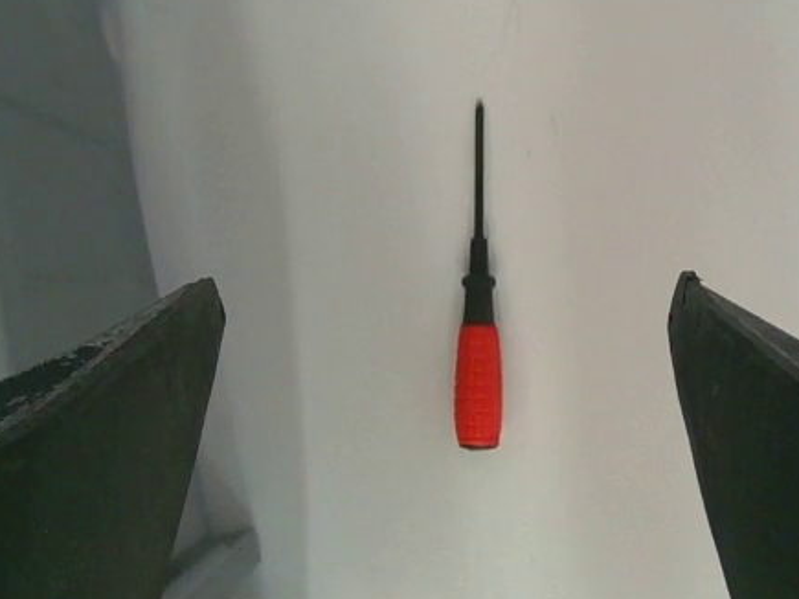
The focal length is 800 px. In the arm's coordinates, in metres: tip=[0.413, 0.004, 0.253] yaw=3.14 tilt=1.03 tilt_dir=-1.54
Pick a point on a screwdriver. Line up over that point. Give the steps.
Screwdriver: pixel (476, 320)
Spot straight below the gripper: (473, 313)
Error right in the picture ≈ 0.001 m
Error up in the picture ≈ -0.004 m
Picture right, in the arm's axes = (cos(yaw), sin(yaw)) = (cos(3.14), sin(3.14)) = (-1.000, 0.002)
Picture up, in the arm's axes = (-sin(yaw), cos(yaw)) = (-0.002, -1.000)
Move = error right × picture right + error up × picture up = 0.001 × (-1.000, 0.002) + (-0.004) × (-0.002, -1.000) = (-0.001, 0.004) m
Target = tip + move = (0.413, 0.004) + (-0.001, 0.004) = (0.412, 0.008) m
Length of the move = √((-0.001)² + 0.004²) = 0.004 m
Lined up already (within 0.02 m)? 0.004 < 0.02, so yes
